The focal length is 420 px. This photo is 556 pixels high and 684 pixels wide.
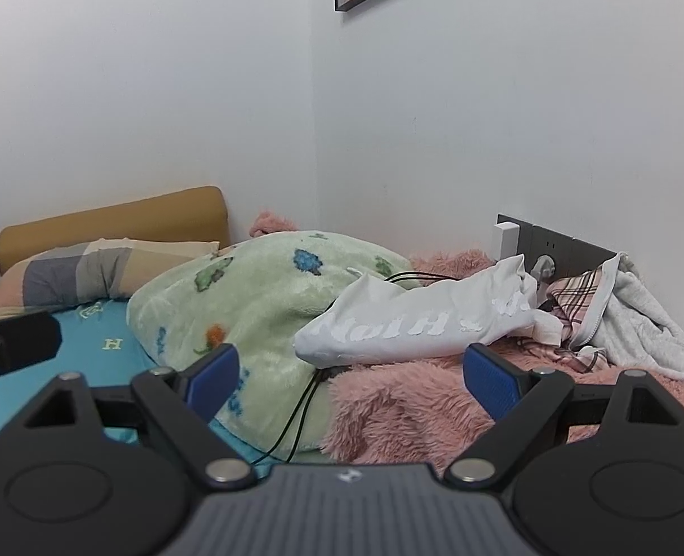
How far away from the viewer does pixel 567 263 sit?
552 mm

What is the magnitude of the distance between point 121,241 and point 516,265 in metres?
0.99

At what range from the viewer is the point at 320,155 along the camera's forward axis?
1448 millimetres

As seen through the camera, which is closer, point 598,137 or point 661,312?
point 661,312

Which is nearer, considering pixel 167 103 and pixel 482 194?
pixel 482 194

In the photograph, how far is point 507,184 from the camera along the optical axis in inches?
25.73

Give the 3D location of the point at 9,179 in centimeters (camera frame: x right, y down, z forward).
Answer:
(-115.1, -31.5, 108.1)

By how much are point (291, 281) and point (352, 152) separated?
27.33 inches

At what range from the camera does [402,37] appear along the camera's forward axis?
0.84m

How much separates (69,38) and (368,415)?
1476 mm

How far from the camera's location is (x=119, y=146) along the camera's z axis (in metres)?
1.22

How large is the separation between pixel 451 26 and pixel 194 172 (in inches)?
38.90

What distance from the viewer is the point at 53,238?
1095 millimetres

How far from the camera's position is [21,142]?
106.3 cm

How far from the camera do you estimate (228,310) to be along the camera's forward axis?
1.989ft

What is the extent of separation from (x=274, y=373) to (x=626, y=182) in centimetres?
51.9

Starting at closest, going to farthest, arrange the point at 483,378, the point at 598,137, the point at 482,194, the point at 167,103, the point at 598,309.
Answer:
1. the point at 483,378
2. the point at 598,309
3. the point at 598,137
4. the point at 482,194
5. the point at 167,103

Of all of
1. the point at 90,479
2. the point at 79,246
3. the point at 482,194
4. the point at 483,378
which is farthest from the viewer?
the point at 79,246

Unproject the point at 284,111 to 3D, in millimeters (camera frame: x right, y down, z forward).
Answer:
(-208, -587, 1403)

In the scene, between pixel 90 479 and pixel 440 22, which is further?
pixel 440 22

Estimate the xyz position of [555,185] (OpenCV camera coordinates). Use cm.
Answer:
(31.8, -13.4, 55.6)

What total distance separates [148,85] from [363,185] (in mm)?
806

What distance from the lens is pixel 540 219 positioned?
60.1 centimetres
